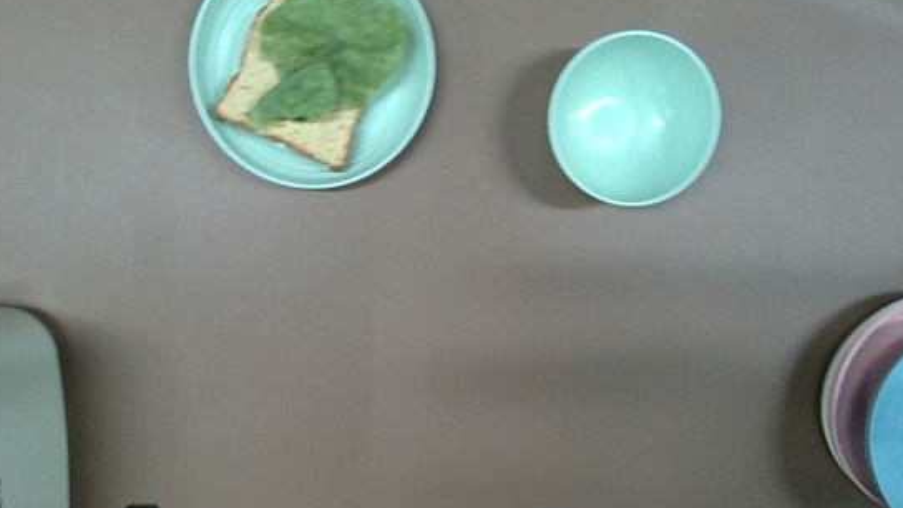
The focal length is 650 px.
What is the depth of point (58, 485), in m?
0.553
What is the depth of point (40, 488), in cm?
52.2
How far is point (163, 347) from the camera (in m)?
0.573
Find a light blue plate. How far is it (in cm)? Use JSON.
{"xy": [392, 120], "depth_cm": 54.4}
